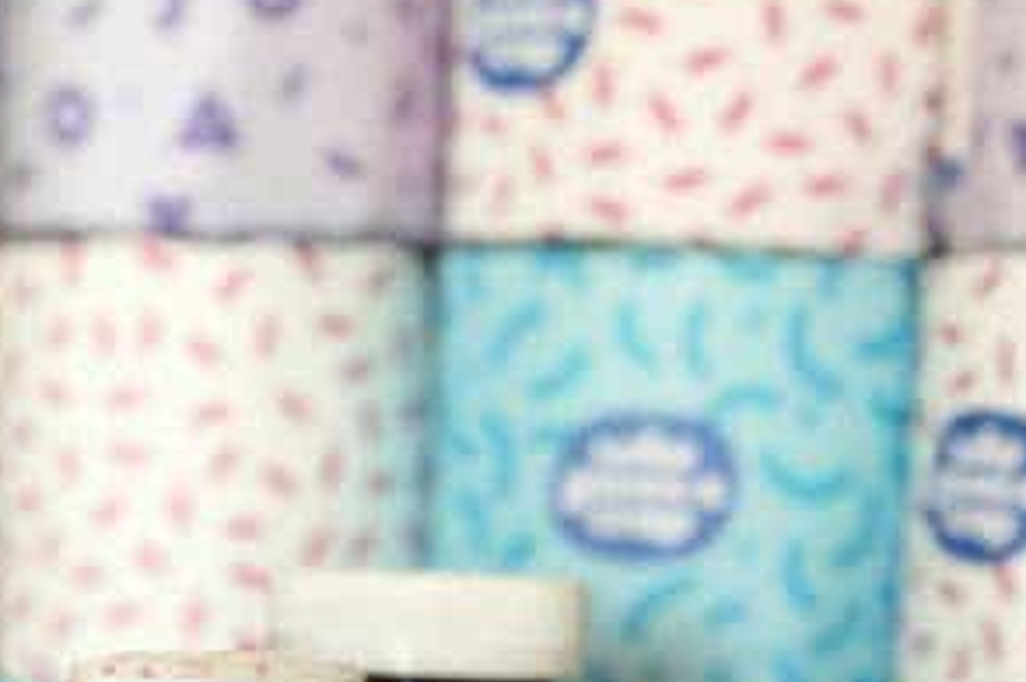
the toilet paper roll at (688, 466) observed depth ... 42.5 in.
